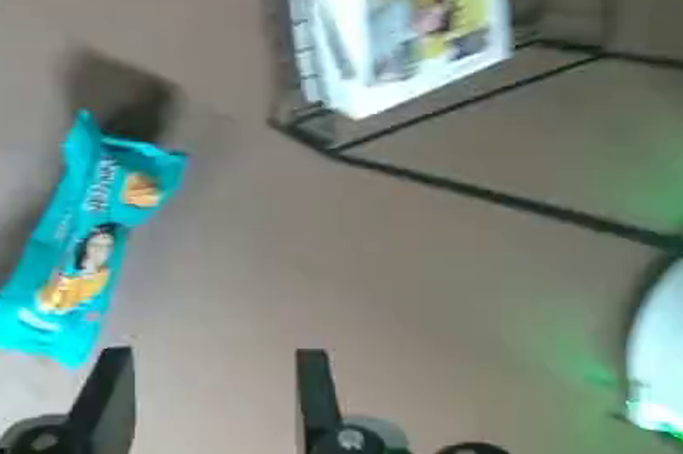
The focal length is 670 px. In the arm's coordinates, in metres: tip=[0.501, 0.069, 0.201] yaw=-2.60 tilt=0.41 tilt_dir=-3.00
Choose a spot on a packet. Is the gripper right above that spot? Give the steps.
Packet: at (82, 244)
Spot straight below the gripper: (110, 188)
Offset right in the image ≈ -0.013 m
Offset up in the image ≈ -0.024 m
Image right, in the arm's axes = (cos(yaw), sin(yaw)) = (cos(-2.60), sin(-2.60)) = (-0.857, -0.516)
Image up, in the arm's axes = (-sin(yaw), cos(yaw)) = (0.516, -0.857)
Move = offset right × image right + offset up × image up = -0.013 × (-0.857, -0.516) + (-0.024) × (0.516, -0.857) = (-0.001, 0.027) m
Target = tip + move = (0.501, 0.069) + (-0.001, 0.027) = (0.500, 0.096) m
Distance to move = √((-0.001)² + 0.027²) = 0.027 m
Lined up (within 0.02 m)? 0.027 ≥ 0.02, so no
